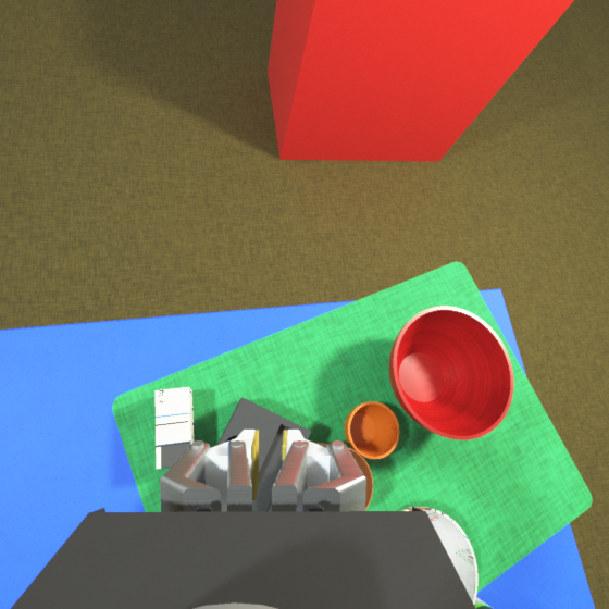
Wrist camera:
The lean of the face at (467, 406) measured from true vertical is 31°.
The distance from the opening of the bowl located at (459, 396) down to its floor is 90 millimetres.
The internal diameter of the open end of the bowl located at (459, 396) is 167 millimetres.
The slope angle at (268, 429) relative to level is 0°.
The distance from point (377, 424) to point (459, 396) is 134 millimetres.
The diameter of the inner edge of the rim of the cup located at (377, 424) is 65 millimetres.
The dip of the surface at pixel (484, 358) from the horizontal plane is 68°.
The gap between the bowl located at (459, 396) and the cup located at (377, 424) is 14 millimetres.
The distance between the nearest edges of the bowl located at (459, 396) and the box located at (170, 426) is 257 millimetres.
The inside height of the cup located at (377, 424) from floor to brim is 49 millimetres.
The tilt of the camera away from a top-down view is 21°.
